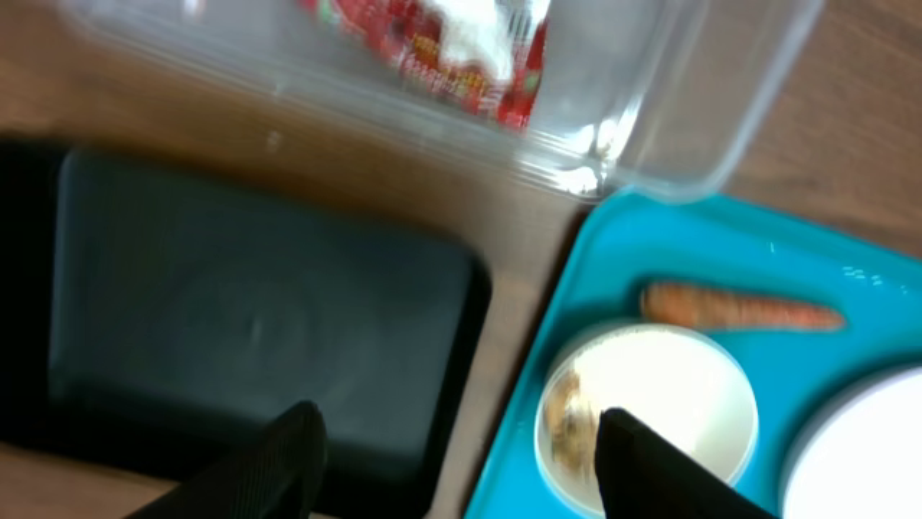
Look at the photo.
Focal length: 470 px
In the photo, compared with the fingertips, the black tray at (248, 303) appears higher.
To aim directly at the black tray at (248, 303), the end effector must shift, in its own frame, down.
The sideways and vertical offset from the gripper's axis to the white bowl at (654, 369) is 11 cm right and 10 cm down.
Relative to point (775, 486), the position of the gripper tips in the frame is higher.
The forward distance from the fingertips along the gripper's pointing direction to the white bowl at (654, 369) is 15 cm.
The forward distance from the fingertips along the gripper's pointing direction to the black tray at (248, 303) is 18 cm.
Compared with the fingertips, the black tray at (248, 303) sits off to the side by 13 cm left.
